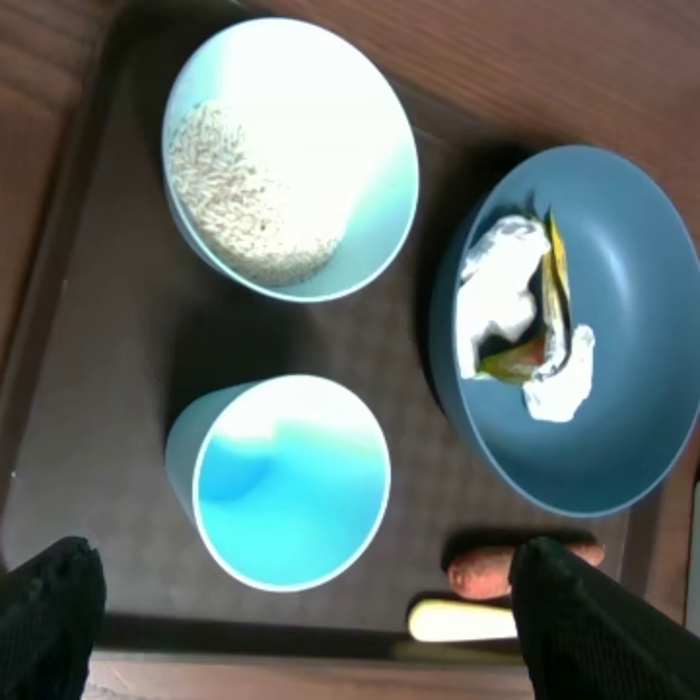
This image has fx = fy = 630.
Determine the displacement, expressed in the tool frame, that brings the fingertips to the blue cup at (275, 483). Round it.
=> left 1 cm / down 11 cm / forward 17 cm
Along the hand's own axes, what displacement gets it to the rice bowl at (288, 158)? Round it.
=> left 1 cm / up 2 cm / forward 24 cm
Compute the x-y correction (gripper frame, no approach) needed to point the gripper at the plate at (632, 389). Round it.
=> right 21 cm / down 13 cm
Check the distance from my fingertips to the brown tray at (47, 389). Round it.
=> 20 cm
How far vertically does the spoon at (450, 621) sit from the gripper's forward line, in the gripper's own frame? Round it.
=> down 21 cm
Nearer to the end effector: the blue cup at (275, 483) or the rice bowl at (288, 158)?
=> the blue cup
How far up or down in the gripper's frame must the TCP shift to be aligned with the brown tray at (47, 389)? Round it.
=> down 6 cm
